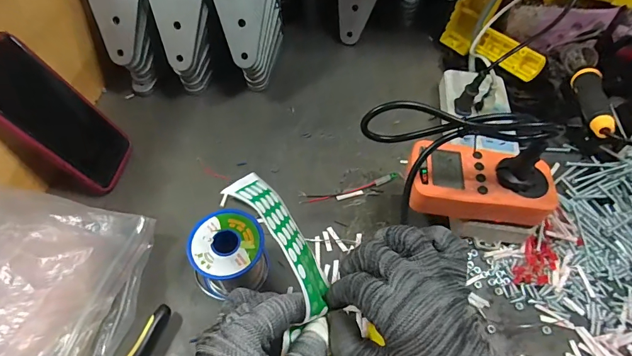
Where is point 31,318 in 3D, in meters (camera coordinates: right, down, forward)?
(-0.223, 0.110, 0.294)

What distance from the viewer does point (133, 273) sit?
0.365 metres

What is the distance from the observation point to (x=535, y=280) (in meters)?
0.370

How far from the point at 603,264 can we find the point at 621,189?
9.8 cm

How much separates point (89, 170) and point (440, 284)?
0.377 m

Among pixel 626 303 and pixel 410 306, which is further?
pixel 626 303

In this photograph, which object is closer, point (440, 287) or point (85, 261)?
point (440, 287)

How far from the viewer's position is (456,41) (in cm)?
56.4

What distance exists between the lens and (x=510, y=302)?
36.5 centimetres

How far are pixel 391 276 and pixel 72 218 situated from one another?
293 mm

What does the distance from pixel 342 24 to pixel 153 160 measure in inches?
13.13

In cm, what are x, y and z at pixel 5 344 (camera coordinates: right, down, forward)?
(-22.9, 12.2, 27.5)

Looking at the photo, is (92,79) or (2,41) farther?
(92,79)

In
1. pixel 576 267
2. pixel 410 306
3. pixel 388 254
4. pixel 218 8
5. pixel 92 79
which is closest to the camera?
pixel 410 306

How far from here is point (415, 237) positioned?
0.257 metres

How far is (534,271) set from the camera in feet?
1.231

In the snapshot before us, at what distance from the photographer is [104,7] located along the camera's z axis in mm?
453

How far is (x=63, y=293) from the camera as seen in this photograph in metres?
0.316

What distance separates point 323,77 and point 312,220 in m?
0.222

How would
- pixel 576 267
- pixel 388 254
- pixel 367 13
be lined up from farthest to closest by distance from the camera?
pixel 367 13
pixel 576 267
pixel 388 254

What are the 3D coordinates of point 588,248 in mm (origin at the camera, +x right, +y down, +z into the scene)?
(270, 70, 391)

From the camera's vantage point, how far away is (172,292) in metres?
0.371

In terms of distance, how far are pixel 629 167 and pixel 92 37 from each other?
0.673 m
